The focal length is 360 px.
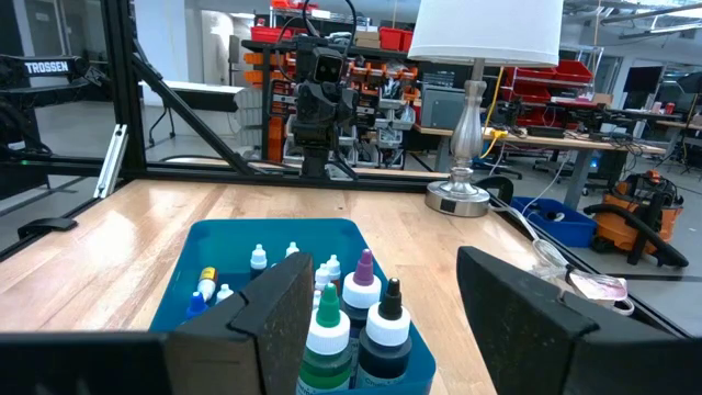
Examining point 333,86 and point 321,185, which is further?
point 321,185

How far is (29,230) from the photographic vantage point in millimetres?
484

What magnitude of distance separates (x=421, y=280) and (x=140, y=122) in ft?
2.01

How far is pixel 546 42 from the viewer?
1.748ft

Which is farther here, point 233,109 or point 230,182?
point 233,109

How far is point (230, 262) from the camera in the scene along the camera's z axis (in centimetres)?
39.6

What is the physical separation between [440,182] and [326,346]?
594mm

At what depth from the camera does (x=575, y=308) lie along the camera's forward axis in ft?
0.22

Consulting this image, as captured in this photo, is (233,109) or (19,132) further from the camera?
(233,109)

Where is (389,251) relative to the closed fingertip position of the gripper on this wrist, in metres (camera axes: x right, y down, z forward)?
(0.046, 0.059, 0.413)

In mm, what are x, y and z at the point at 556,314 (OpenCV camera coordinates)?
(37, 21, 64)

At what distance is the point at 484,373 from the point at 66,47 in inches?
223.85

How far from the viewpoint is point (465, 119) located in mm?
683

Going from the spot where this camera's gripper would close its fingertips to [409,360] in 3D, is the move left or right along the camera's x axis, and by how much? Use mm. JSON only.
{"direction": "right", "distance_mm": 29}

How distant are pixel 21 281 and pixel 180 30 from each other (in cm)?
473.2

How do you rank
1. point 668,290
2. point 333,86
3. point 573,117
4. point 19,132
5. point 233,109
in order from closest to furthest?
point 333,86
point 19,132
point 668,290
point 573,117
point 233,109

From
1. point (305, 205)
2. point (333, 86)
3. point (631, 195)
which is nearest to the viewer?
point (333, 86)

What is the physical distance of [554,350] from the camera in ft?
0.21

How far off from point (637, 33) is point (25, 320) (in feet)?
19.25

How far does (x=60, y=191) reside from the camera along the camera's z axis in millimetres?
3217

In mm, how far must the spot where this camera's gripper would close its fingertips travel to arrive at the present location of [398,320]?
126

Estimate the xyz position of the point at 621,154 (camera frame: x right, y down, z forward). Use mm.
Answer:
(2178, -358, 2843)

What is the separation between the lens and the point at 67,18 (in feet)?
14.00

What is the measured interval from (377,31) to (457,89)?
62.6 cm

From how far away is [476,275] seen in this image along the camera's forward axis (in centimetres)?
9.2

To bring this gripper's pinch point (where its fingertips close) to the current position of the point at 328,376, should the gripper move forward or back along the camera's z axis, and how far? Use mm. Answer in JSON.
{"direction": "forward", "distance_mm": 103}

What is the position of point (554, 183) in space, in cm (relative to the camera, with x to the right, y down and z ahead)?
(199.5, -14.5, 347.6)
